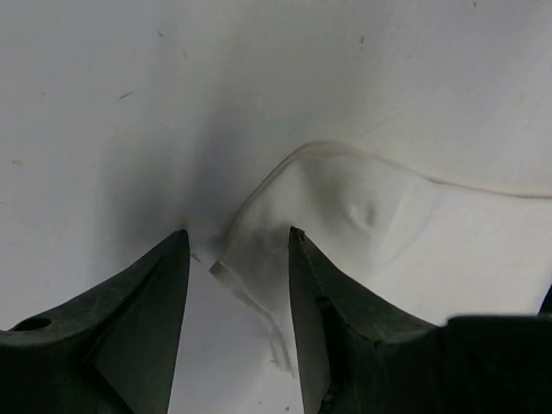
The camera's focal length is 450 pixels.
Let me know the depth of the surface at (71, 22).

4.4 inches

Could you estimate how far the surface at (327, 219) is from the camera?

6.1 inches

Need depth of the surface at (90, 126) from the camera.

4.9 inches

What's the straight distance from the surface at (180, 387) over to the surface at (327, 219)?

3.6 inches

